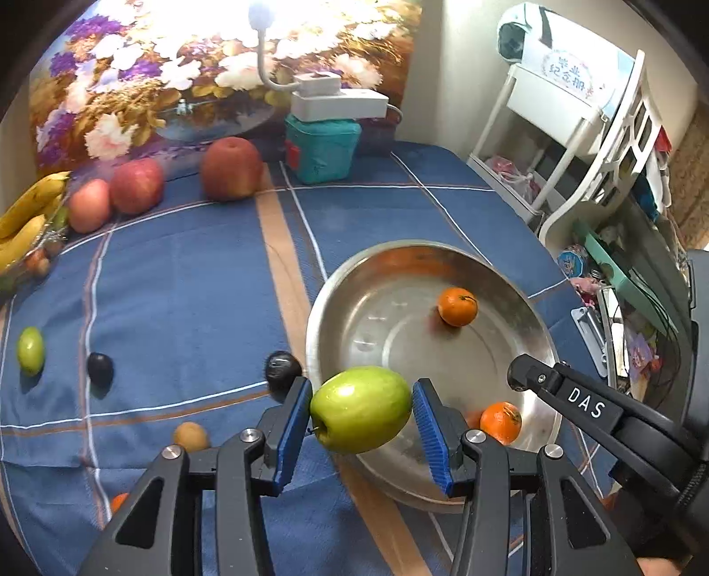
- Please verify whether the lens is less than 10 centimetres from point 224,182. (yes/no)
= No.
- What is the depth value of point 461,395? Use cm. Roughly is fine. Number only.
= 21
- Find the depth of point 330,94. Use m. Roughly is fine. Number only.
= 0.23
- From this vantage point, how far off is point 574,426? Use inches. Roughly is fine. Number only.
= 8
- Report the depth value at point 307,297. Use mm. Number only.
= 224
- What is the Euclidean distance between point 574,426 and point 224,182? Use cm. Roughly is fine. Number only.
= 47
